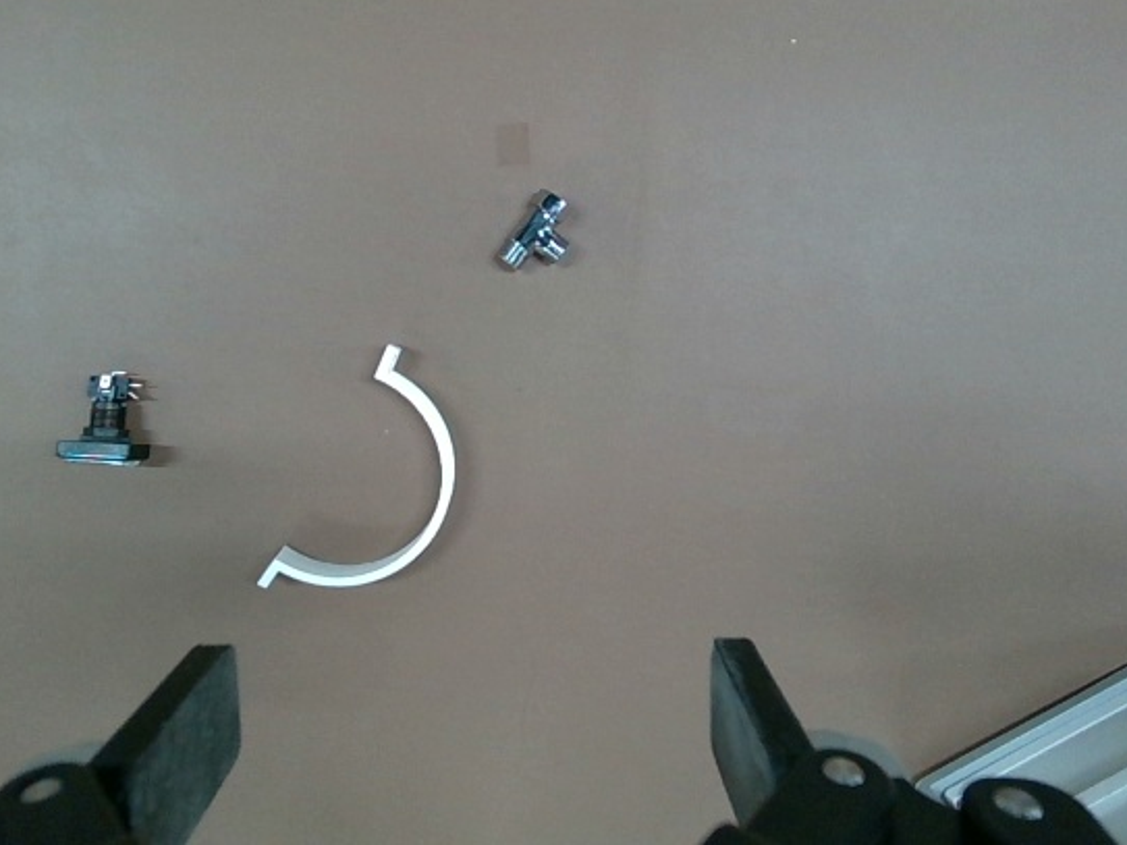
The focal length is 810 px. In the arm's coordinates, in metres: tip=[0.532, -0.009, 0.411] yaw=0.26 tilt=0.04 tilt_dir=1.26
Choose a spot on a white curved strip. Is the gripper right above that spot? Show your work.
White curved strip: pixel (447, 474)
Where the gripper would land: (505, 408)
Error right in the picture ~ -0.042 m
Error up in the picture ~ -0.046 m
Picture right, in the arm's axes = (cos(yaw), sin(yaw)) = (cos(0.26), sin(0.26)) = (0.966, 0.257)
Picture up, in the arm's axes = (-sin(yaw), cos(yaw)) = (-0.257, 0.966)
Move = error right * picture right + error up * picture up = -0.042 * (0.966, 0.257) + (-0.046) * (-0.257, 0.966) = (-0.029, -0.055) m
New position = tip + move = (0.532, -0.009) + (-0.029, -0.055) = (0.503, -0.064) m
Length of the move = sqrt((-0.029)**2 + (-0.055)**2) = 0.062 m
Lined up (within 0.02 m)? 0.062 >= 0.02, so no
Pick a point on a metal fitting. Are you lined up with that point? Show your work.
Metal fitting: pixel (536, 235)
Where the gripper would land: (505, 408)
Error right in the picture ~ 0.024 m
Error up in the picture ~ 0.123 m
Picture right, in the arm's axes = (cos(yaw), sin(yaw)) = (cos(0.26), sin(0.26)) = (0.966, 0.257)
Picture up, in the arm's axes = (-sin(yaw), cos(yaw)) = (-0.257, 0.966)
Move = error right * picture right + error up * picture up = 0.024 * (0.966, 0.257) + 0.123 * (-0.257, 0.966) = (-0.008, 0.125) m
New position = tip + move = (0.532, -0.009) + (-0.008, 0.125) = (0.524, 0.116) m
Length of the move = sqrt((-0.008)**2 + 0.125**2) = 0.125 m
Lined up (within 0.02 m)? 0.125 >= 0.02, so no
